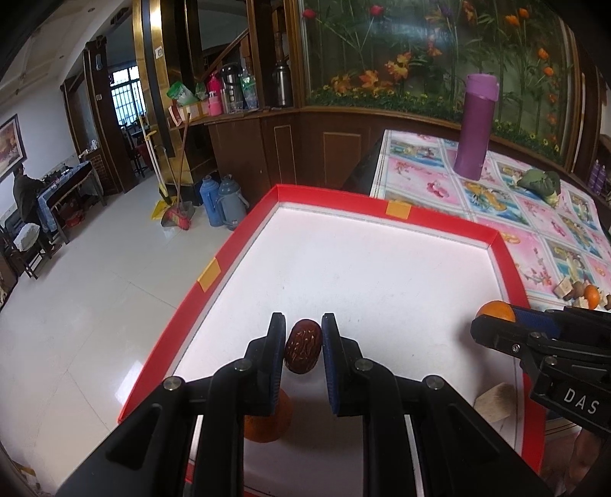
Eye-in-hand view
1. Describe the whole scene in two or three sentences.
A black gripper holds a shiny reddish-brown oval item above a white tray with a red rim, which also has round orange items and a pale block in or over it. Behind it are a table with a colourful patterned cloth and a tall purple bottle, and a wooden counter below a large floral panel. To the left, a shiny light floor leads past cleaning tools to another table and chairs.
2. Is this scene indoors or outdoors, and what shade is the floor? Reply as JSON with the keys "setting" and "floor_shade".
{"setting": "indoors", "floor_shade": "light"}
3. the spot at (x=261, y=189) vs the spot at (x=259, y=65), which is further away
The spot at (x=261, y=189)
4. please estimate depth for the spot at (x=285, y=373)
132 mm
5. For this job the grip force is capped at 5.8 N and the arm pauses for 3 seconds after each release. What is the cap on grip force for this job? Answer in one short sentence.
The grip force is capped at 5.8 N.
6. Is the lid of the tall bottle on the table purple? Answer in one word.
Yes
7. At what distance from the camera does the red-rimmed white tray at (x=382, y=205) appear?
227 mm
8. What's the range from the camera to the dark red date at (x=302, y=350)?
107 mm
